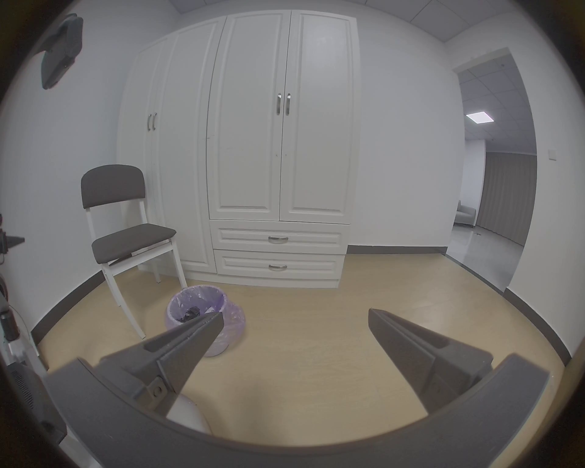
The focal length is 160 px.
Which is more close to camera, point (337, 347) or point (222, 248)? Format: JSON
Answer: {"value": "point (337, 347)"}
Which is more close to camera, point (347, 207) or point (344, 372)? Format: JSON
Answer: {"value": "point (344, 372)"}
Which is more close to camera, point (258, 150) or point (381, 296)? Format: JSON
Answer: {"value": "point (258, 150)"}
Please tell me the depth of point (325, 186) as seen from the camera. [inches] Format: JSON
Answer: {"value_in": 31}
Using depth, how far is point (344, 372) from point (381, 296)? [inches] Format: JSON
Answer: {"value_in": 24}
